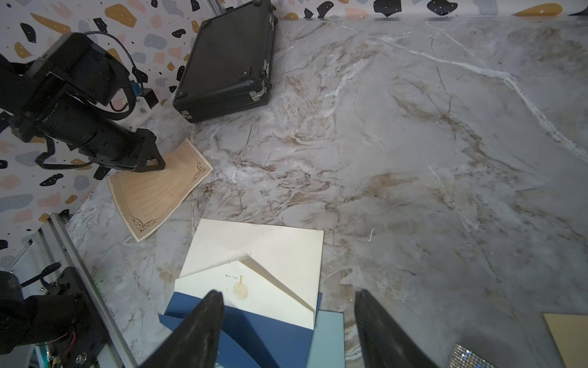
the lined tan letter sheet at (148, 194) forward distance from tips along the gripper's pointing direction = 11 in
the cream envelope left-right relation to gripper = left
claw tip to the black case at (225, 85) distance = 16 in
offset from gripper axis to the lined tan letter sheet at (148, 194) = 11 in left, 5 in down
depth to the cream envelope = 12 in
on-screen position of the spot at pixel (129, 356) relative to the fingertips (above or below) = below
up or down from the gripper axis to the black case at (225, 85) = up
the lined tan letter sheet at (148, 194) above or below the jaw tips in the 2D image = above
